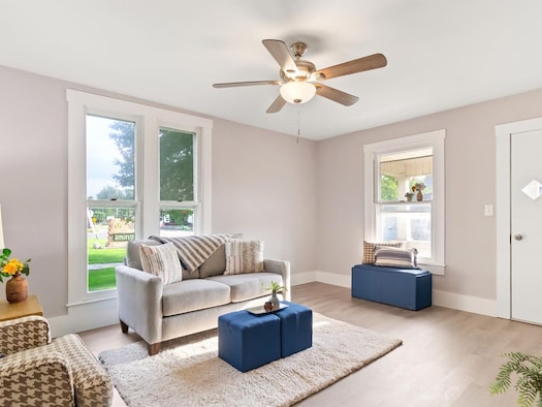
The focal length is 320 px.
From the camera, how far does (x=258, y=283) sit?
10.9 feet

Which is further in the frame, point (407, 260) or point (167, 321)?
point (407, 260)

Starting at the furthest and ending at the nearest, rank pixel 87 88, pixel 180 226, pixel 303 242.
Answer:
pixel 303 242
pixel 180 226
pixel 87 88

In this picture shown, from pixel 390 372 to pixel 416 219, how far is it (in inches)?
104

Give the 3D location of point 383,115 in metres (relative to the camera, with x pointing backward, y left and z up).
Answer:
(-4.32, -1.50, 1.18)

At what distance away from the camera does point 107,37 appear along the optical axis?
7.70 feet

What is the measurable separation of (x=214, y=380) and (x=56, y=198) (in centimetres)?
230

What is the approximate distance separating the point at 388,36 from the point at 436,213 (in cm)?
266

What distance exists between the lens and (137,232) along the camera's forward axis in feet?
12.0

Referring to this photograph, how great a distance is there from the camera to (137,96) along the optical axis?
3563mm

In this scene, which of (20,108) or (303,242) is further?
(303,242)

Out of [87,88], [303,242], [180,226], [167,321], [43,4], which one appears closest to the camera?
[43,4]

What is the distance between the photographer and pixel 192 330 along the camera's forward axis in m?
2.83

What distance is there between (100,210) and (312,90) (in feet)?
8.43

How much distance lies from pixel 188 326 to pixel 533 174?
3.91m

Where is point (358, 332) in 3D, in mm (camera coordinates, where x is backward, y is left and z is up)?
(-3174, -854, -1259)

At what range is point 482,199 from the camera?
392 centimetres

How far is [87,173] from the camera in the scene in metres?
3.32

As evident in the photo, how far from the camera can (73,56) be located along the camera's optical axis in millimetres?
2610

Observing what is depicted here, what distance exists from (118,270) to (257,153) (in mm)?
2623

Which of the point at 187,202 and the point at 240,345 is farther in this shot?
the point at 187,202

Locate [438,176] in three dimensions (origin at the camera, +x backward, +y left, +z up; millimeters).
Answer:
(-4287, -2194, 362)

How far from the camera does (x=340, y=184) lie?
541 centimetres
